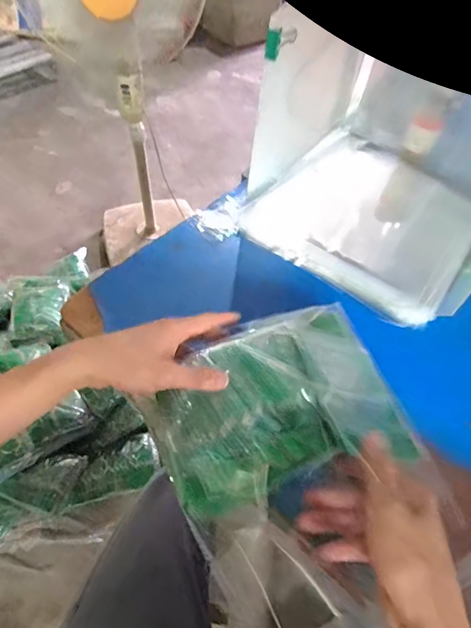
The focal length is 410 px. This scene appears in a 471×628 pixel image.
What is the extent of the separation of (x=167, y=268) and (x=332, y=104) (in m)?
0.450

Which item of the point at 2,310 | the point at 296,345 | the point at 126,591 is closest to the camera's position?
the point at 296,345

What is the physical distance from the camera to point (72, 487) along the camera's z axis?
1.052 metres

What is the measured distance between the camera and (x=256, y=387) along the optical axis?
404 mm

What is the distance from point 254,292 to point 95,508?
2.650 feet

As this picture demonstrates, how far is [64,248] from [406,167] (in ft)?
4.649

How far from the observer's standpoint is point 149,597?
51.9 cm

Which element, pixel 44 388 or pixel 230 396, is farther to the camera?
pixel 230 396

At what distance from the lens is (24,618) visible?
36.97 inches

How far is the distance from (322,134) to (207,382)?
57.4cm

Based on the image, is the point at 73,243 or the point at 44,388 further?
the point at 73,243

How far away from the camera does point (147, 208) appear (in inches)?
59.11

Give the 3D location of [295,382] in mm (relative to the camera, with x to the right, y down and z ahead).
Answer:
(60, 69, 407)

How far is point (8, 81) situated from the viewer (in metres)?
2.082

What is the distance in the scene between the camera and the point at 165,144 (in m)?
2.017

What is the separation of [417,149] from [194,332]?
1.983 ft

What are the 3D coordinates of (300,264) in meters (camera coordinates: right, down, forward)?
(0.100, -0.076, 0.629)

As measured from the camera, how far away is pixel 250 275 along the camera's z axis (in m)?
0.606

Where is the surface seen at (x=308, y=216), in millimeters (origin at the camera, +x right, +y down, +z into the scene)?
(122, -163, 680)

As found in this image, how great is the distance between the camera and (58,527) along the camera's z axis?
1.029m

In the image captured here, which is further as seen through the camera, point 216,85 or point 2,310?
point 216,85

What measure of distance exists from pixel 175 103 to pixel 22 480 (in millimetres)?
2135

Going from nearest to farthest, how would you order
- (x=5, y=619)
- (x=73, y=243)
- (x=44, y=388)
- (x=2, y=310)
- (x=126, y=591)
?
(x=44, y=388), (x=126, y=591), (x=5, y=619), (x=2, y=310), (x=73, y=243)
